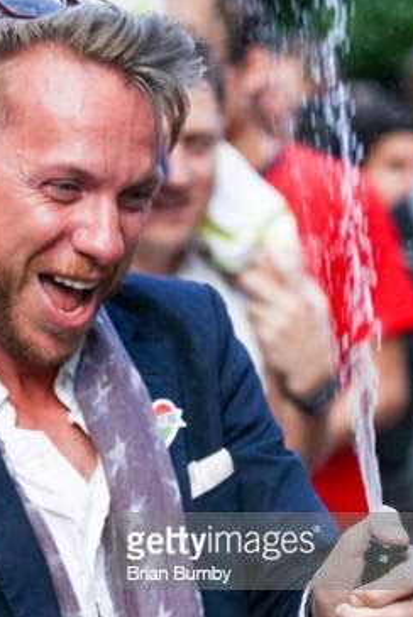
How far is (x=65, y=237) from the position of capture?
1924 millimetres

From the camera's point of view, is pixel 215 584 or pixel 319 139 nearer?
pixel 215 584

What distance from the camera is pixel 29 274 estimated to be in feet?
6.31

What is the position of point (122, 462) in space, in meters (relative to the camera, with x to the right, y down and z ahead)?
(-0.09, 0.16, 2.00)

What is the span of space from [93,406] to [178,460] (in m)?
0.11

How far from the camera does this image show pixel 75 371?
6.71 ft

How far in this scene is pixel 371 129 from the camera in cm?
252

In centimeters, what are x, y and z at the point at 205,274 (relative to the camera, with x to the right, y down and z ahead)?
(0, -4, 254)

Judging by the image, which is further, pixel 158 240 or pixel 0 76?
pixel 158 240

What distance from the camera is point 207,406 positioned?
2.05m

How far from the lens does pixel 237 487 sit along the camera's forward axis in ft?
6.81

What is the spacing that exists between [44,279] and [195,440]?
25 cm

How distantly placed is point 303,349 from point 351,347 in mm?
83

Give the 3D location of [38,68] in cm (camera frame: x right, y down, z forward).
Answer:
(-17, -24, 193)

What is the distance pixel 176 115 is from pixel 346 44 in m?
0.57

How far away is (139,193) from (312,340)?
59 cm

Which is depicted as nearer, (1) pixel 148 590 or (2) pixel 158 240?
(1) pixel 148 590

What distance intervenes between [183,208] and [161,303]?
44 cm

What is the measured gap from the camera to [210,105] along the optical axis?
2521mm

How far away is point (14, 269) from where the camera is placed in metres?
1.92

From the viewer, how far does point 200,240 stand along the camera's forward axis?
100 inches
